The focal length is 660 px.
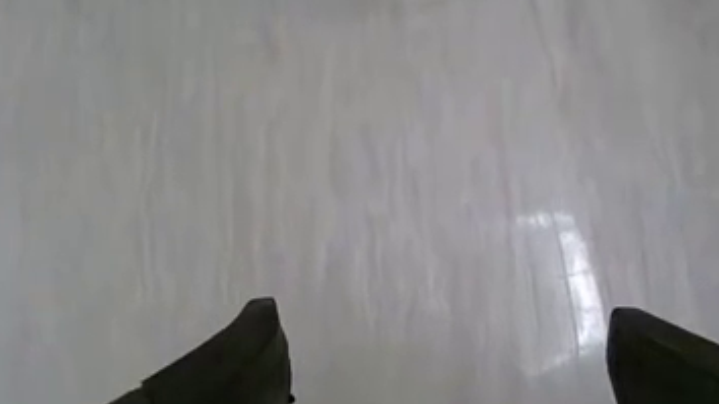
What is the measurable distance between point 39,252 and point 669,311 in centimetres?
20.9

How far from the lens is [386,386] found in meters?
0.20

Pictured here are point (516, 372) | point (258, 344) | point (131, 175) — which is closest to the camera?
point (258, 344)

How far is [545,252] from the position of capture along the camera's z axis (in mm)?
209

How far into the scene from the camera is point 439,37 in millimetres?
232

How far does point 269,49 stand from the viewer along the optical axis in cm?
23.8

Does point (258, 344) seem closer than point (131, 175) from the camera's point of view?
Yes

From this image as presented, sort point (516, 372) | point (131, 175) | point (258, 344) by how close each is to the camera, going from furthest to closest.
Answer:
1. point (131, 175)
2. point (516, 372)
3. point (258, 344)

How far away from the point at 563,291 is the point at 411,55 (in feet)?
0.32

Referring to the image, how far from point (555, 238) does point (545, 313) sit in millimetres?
25

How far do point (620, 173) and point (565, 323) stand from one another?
0.05m

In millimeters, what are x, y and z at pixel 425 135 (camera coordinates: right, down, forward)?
(23, -23, 224)

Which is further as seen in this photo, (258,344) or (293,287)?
(293,287)

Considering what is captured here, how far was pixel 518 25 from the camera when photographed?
9.06 inches

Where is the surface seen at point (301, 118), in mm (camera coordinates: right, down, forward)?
(-20, -29, 230)

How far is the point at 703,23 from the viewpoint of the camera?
0.731 feet

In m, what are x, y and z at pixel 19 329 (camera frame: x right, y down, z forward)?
(-0.113, 0.043, 0.222)

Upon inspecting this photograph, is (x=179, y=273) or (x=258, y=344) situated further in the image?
(x=179, y=273)

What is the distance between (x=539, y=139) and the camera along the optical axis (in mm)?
219

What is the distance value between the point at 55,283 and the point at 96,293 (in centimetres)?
1.5

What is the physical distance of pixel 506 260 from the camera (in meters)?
0.21

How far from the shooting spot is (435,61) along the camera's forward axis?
0.23 meters

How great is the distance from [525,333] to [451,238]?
0.04 meters
